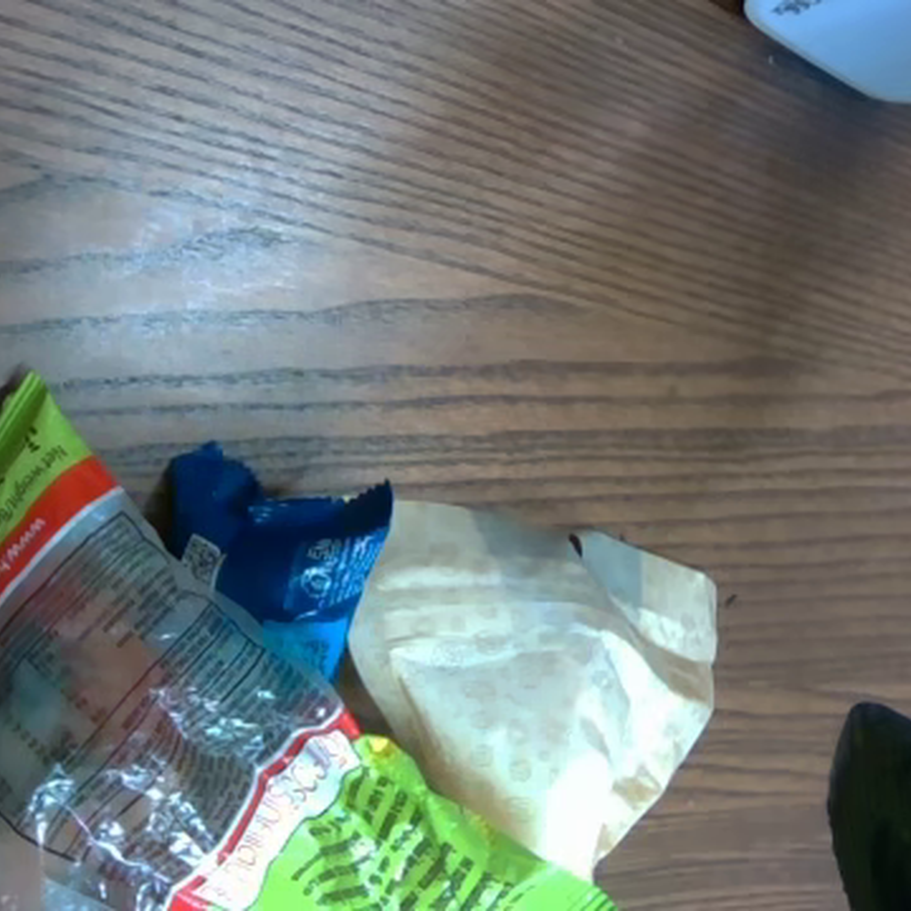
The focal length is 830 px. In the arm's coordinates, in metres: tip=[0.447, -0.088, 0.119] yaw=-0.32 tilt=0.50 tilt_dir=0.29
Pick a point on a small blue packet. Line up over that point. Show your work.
Small blue packet: at (279, 552)
Where the gripper would land: (198, 532)
Gap right in the picture ≈ 0.015 m
Gap up in the picture ≈ -0.003 m
Picture right, in the arm's axes = (cos(yaw), sin(yaw)) = (cos(-0.32), sin(-0.32)) = (0.949, -0.315)
Picture up, in the arm's axes = (-sin(yaw), cos(yaw)) = (0.315, 0.949)
Move = gap right × picture right + gap up × picture up = 0.015 × (0.949, -0.315) + (-0.003) × (0.315, 0.949) = (0.013, -0.008) m
Goal = tip + move = (0.447, -0.088) + (0.013, -0.008) = (0.460, -0.096) m
Length of the move = √(0.013² + (-0.008)²) = 0.015 m
Already lined up (within 0.02 m)? 0.015 < 0.02, so yes
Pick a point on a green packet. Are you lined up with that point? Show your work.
Green packet: at (185, 785)
Where the gripper would land: (198, 532)
Gap right in the picture ≈ -0.011 m
Gap up in the picture ≈ -0.043 m
Picture right, in the arm's axes = (cos(yaw), sin(yaw)) = (cos(-0.32), sin(-0.32)) = (0.949, -0.315)
Picture up, in the arm's axes = (-sin(yaw), cos(yaw)) = (0.315, 0.949)
Move = gap right × picture right + gap up × picture up = -0.011 × (0.949, -0.315) + (-0.043) × (0.315, 0.949) = (-0.024, -0.037) m
Goal = tip + move = (0.447, -0.088) + (-0.024, -0.037) = (0.423, -0.125) m
Length of the move = √((-0.024)² + (-0.037)²) = 0.044 m
Lined up (within 0.02 m)? 0.044 ≥ 0.02, so no
